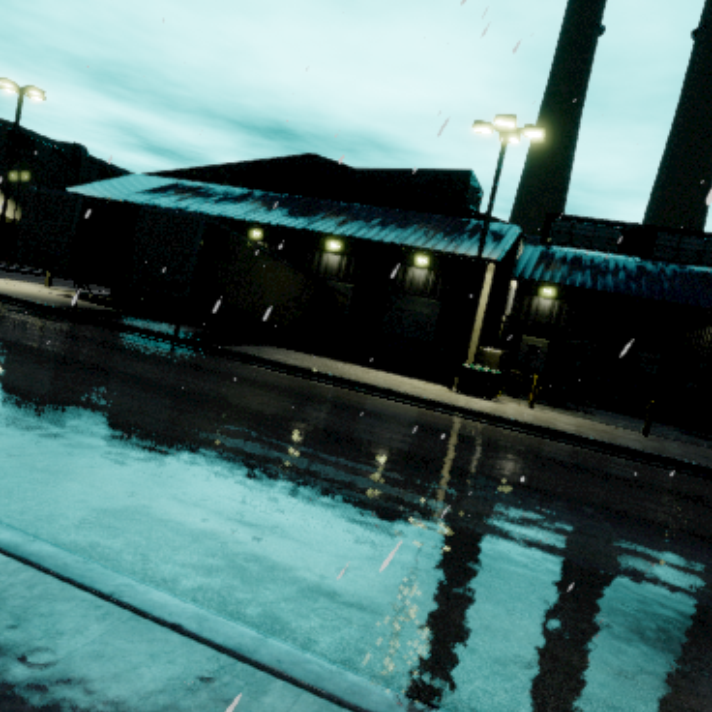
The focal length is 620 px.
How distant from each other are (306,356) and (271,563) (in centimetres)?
1926

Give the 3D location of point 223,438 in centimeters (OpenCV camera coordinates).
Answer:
(-224, 138, 1018)

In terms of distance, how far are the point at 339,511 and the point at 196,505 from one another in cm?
185

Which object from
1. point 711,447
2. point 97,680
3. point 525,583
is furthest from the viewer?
point 711,447

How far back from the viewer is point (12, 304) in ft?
78.6

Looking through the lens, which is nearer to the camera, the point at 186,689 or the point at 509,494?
the point at 186,689

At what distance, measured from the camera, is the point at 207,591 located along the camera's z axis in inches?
199

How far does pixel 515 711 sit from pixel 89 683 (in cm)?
289

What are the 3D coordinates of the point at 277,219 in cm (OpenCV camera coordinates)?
(-393, -665, 3025)

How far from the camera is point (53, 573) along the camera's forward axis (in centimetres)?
423

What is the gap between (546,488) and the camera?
11630mm

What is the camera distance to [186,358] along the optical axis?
18930 millimetres

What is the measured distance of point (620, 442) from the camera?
61.0ft

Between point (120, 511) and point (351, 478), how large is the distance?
3.94 m

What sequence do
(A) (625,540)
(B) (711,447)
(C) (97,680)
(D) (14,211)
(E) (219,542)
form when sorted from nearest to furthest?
(C) (97,680) → (E) (219,542) → (A) (625,540) → (B) (711,447) → (D) (14,211)

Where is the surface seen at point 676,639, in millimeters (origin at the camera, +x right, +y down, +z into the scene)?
(3096, 2772, 6233)

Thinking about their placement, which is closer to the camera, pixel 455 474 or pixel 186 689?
pixel 186 689

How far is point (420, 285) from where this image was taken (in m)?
33.4

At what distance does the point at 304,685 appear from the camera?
365 cm

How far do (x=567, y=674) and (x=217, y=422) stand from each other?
7.59 m

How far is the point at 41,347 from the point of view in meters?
15.4

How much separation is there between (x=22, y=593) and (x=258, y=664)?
1647 mm

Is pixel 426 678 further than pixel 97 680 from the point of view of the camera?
Yes
